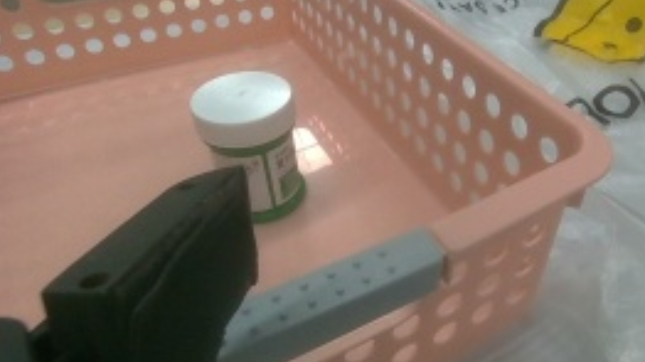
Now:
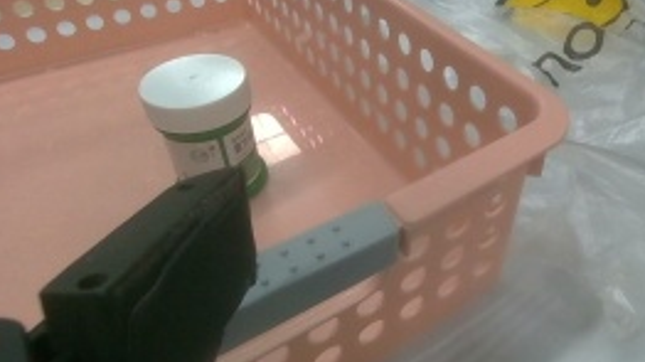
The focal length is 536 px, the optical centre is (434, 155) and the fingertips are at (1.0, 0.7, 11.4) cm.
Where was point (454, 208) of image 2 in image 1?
[496, 237]
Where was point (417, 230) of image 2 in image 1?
[458, 258]
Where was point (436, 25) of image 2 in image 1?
[478, 52]
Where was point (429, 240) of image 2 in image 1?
[467, 267]
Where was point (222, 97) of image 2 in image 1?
[269, 114]
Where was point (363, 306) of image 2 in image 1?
[399, 329]
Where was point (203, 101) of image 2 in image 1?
[251, 118]
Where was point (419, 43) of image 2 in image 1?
[462, 68]
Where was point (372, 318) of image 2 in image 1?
[407, 342]
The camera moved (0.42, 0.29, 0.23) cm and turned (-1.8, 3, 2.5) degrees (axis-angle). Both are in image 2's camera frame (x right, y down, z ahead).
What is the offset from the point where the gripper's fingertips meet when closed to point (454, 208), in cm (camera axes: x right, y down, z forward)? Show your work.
In image 1: (496, 237)
Lens distortion: small
Corrected for the turn = (496, 237) rotated by (1.8, -3, -2.5) degrees = (471, 217)
Disparity in x = 471 − 454 = 17 px
Pixels from centre = 471 − 434 = 37 px
Depth = (focal length × move right − pixels from centre × move ahead) ÷ disparity = (536 × 0.42 − 37 × 0.23) ÷ 17 = (225.12 − 8.51) ÷ 17 = 216.61 ÷ 17 = 12.7 cm
Right of the camera = (x − centre x) × depth ÷ focal length = (454 − 434) × 12.7 ÷ 536 = 0.5 cm
Down from the camera = (y − centre y) × depth ÷ focal length = (208 − 155) × 12.7 ÷ 536 = 1.3 cm
From the fingertips = (right, down, depth) − fingertips = (0.5, 1.3, 12.7) − (1.0, 0.7, 11.4) = (-0.5, 0.6, 1.3) cm
Would the fingertips close on that exact spot? maybe
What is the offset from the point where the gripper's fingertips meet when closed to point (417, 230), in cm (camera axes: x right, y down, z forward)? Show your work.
In image 1: (458, 258)
Lens distortion: small
Corrected for the turn = (458, 258) rotated by (1.8, -3, -2.5) degrees = (434, 240)
Disparity in x = 434 − 417 = 17 px
Pixels from centre = 434 − 434 = 0 px
Depth = (focal length × move right − pixels from centre × move ahead) ÷ disparity = (536 × 0.42 − 0 × 0.23) ÷ 17 = (225.12 − 0) ÷ 17 = 225.12 ÷ 17 = 13.2 cm
Right of the camera = (x − centre x) × depth ÷ focal length = (417 − 434) × 13.2 ÷ 536 = -0.4 cm
Down from the camera = (y − centre y) × depth ÷ focal length = (230 − 155) × 13.2 ÷ 536 = 1.8 cm
From the fingertips = (right, down, depth) − fingertips = (-0.4, 1.8, 13.2) − (1.0, 0.7, 11.4) = (-1.4, 1.1, 1.8) cm
Would the fingertips close on that exact spot? maybe
